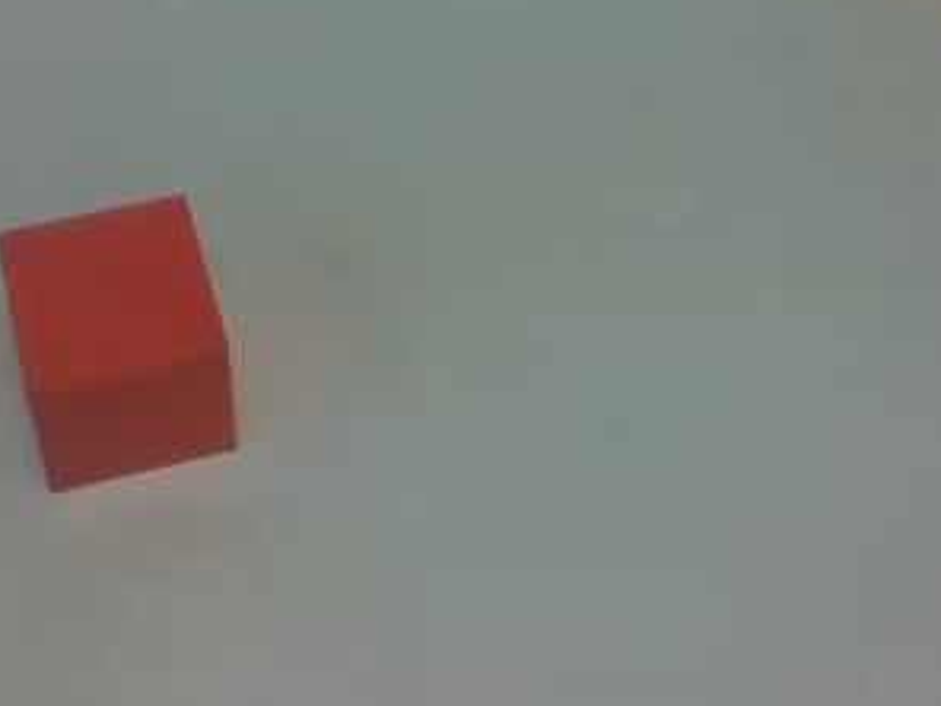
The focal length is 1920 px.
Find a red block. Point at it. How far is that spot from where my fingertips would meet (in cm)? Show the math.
Where the fingertips would meet: pixel (496, 695), depth ~ 12.4 cm
Red block: pixel (112, 294), depth ~ 38.6 cm
Ahead = object depth - fingertip depth = 38.6 - 12.4 = 26.2 cm
Right of the fingertips ~ -7.0 cm
Down from the fingertips ~ -1.6 cm
Straight-line distance = sqrt(ahead**2 + right**2 + down**2) = sqrt(26.2**2 + (-7.0)**2 + (-1.6)**2) = 27.2 cm
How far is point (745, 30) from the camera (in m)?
0.488
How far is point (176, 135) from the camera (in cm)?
46.2
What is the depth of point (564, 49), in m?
0.482
